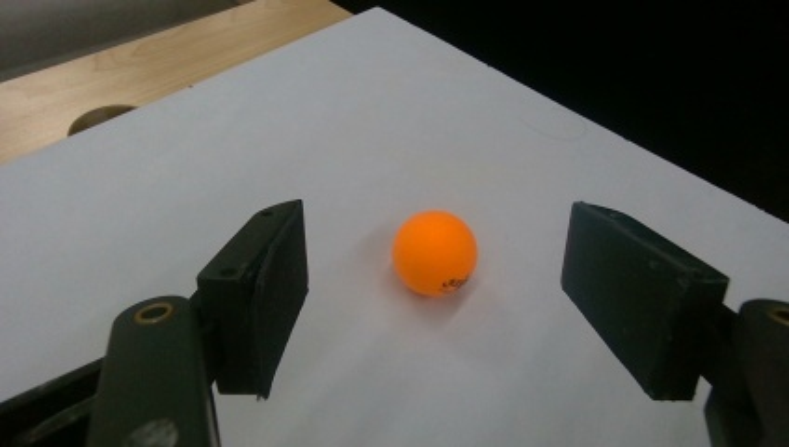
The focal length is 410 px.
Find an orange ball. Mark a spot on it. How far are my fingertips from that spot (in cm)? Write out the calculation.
Where the fingertips would meet: at (430, 230), depth: about 11.2 cm
Orange ball: at (434, 254), depth: about 17.8 cm
Forward = object depth - fingertip depth = 17.8 - 11.2 = 6.6 cm
Right of the fingertips: about 0.8 cm
Down from the fingertips: about 1.1 cm
Straight-line distance = sqrt(forward^2 + right^2 + down^2) = sqrt(6.6^2 + 0.8^2 + 1.1^2) = 6.7 cm
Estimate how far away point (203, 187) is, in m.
0.22
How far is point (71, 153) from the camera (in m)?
0.22
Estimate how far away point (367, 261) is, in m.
0.21
